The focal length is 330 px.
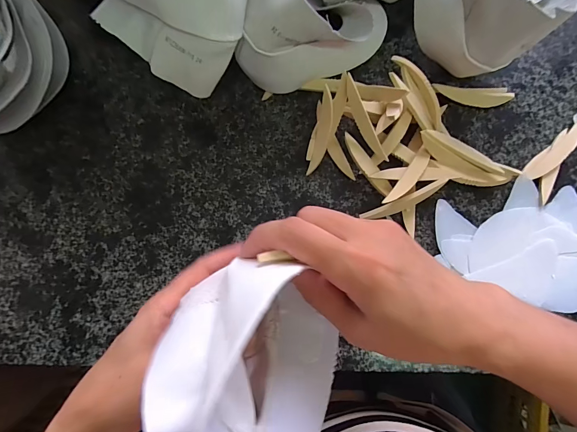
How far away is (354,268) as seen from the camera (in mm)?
168

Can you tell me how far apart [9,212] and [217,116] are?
0.215m

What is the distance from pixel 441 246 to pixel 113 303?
30.2 cm

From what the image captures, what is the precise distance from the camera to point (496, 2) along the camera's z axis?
248 millimetres

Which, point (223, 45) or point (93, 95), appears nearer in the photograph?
point (223, 45)

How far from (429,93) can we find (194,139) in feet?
0.738

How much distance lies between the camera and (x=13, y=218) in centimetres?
31.7

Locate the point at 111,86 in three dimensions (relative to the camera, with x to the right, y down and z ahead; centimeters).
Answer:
(-17.8, -12.9, 34.0)

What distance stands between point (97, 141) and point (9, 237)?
0.120 m

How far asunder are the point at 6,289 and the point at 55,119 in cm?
16.7

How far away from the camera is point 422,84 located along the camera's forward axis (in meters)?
0.302

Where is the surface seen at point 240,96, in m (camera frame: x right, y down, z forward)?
(-0.047, -0.119, 0.335)

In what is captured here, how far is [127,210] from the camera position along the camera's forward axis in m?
0.318

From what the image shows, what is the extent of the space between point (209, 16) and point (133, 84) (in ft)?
0.472

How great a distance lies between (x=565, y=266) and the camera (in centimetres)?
29.0

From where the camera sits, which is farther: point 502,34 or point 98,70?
point 98,70

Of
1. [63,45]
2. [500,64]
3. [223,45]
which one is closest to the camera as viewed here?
[223,45]

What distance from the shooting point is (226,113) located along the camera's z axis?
0.333 meters

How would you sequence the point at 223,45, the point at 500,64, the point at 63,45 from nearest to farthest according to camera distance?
the point at 223,45, the point at 500,64, the point at 63,45

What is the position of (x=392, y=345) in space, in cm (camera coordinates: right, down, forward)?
(5.8, 7.1, 17.8)

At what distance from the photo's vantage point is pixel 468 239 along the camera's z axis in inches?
11.68

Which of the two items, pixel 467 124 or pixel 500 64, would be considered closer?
pixel 500 64

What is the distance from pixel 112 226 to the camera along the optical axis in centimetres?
31.5
